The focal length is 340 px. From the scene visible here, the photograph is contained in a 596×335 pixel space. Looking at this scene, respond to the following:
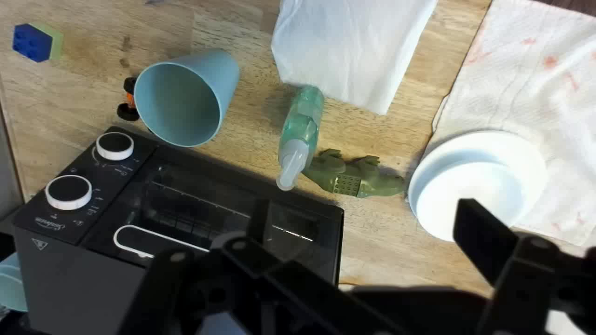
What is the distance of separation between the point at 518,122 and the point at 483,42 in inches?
4.66

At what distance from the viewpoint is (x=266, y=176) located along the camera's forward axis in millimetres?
535

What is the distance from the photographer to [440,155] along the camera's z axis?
0.470 m

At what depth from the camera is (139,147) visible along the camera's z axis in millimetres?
473

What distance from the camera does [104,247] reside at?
0.361 metres

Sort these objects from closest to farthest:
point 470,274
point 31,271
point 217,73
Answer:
1. point 217,73
2. point 31,271
3. point 470,274

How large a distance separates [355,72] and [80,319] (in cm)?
46.8

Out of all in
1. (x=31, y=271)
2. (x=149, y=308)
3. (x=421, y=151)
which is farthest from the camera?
(x=421, y=151)

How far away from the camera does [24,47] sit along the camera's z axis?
1.406 ft

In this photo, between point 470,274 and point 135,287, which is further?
point 470,274

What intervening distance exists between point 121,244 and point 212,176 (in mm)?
168

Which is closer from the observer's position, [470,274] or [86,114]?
[86,114]

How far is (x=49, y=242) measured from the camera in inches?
13.95

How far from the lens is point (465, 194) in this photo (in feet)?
1.639

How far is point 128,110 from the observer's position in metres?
0.460

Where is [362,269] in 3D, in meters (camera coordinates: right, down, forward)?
(0.112, 0.180, 0.619)

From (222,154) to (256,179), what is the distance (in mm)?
64

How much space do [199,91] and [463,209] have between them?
1.183 ft

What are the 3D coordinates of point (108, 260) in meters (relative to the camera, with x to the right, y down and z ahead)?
(-0.201, 0.096, 0.359)

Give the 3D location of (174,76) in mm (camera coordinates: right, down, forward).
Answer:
(-143, -106, 387)

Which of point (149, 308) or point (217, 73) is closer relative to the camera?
point (149, 308)

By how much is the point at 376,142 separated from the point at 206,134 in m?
0.237

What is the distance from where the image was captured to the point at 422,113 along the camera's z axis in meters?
0.450
